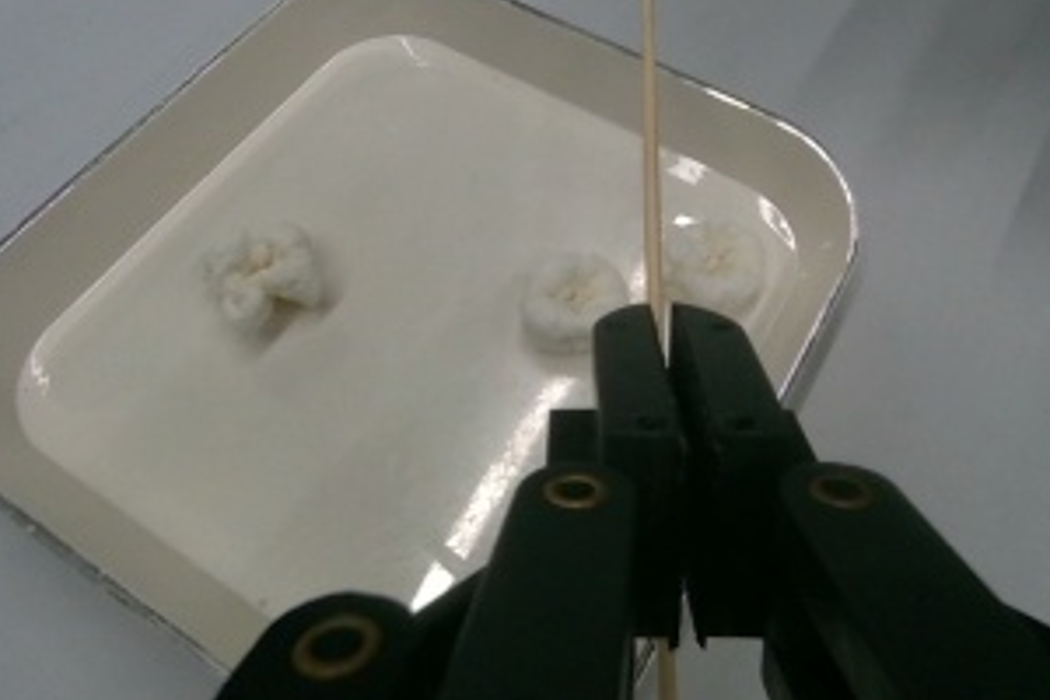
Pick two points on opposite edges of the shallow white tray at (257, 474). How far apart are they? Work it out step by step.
Actual size ≈ 15.0 cm
Edges: (105, 577), (525, 8)
Apparent size = √((525 − 105)² + (577 − 8)²) = 707 px
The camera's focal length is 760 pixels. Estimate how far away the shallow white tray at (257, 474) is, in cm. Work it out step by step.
Depth = focal length × actual size / apparent size = 760 × 15.0 / 707 = 16.1 cm
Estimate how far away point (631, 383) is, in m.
0.086
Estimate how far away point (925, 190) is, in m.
0.187
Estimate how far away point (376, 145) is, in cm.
18.7
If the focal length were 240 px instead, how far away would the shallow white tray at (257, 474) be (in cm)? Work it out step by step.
Depth = focal length × actual size / apparent size = 240 × 15.0 / 707 = 5.1 cm
